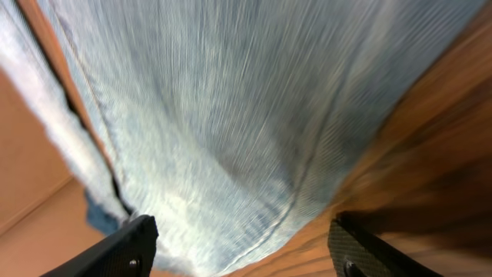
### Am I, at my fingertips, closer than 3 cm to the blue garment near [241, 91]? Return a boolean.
false

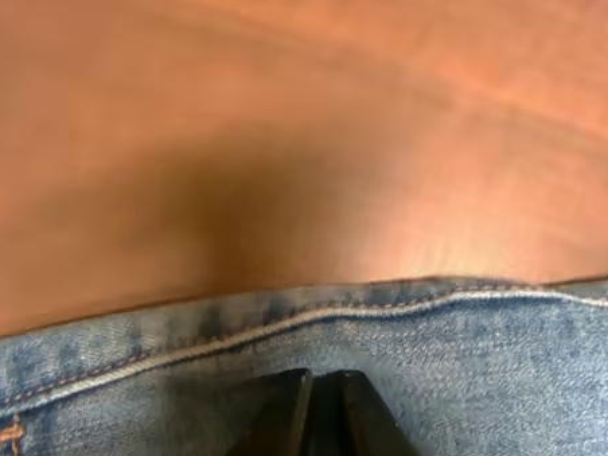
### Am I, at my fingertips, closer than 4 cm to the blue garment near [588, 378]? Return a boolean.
false

